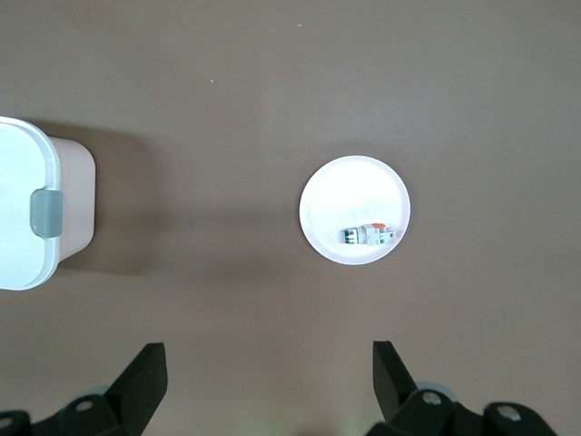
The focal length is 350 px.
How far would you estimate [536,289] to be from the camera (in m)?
0.615

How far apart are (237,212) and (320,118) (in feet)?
0.696

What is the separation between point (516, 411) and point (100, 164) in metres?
0.667

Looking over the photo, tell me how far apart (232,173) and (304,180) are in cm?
12.4

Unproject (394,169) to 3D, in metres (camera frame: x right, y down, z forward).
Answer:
(0.172, -0.085, 0.593)

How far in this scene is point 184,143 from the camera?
1.964 ft

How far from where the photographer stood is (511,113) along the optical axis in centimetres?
56.9

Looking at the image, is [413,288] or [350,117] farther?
[413,288]

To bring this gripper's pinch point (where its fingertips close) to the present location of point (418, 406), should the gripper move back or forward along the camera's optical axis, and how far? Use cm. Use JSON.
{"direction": "back", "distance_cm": 6.3}

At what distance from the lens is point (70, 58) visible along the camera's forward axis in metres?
0.583

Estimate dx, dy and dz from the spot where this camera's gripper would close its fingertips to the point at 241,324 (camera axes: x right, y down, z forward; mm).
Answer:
(-83, 135, 485)

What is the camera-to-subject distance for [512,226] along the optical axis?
0.599 meters

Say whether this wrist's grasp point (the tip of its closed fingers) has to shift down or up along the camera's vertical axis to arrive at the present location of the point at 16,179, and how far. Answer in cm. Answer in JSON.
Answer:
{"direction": "up", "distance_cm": 11.3}

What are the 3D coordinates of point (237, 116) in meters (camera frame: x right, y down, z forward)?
(-0.092, -0.172, 0.588)

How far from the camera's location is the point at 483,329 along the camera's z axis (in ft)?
2.072

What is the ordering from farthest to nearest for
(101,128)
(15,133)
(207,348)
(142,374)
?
1. (207,348)
2. (101,128)
3. (15,133)
4. (142,374)

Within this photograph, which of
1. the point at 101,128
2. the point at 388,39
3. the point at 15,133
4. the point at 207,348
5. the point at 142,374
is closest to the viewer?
the point at 142,374

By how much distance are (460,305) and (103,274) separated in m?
0.652

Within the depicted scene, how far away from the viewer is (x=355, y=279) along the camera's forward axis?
62.5 cm

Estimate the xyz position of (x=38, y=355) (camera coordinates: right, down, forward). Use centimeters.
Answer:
(-49.5, 26.5, 67.8)

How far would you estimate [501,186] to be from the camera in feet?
1.931

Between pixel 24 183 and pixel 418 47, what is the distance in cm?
61.1

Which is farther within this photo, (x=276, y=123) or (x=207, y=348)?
(x=207, y=348)

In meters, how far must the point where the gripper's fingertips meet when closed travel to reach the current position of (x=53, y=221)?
0.440

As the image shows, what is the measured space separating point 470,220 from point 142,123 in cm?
58.5

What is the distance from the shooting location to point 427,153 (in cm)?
58.5

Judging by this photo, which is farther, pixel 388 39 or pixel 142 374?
pixel 388 39
